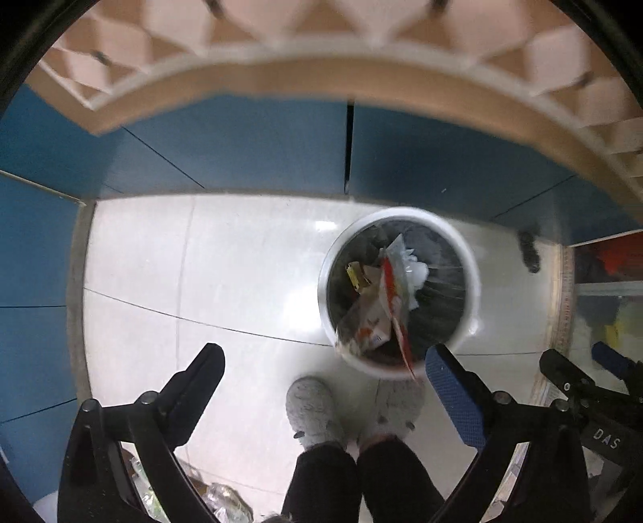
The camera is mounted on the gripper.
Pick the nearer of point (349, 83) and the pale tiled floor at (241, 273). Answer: point (349, 83)
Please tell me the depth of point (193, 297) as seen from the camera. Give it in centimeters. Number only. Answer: 64.1
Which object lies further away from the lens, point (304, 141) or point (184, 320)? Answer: point (184, 320)
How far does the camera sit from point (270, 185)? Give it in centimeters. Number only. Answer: 51.0
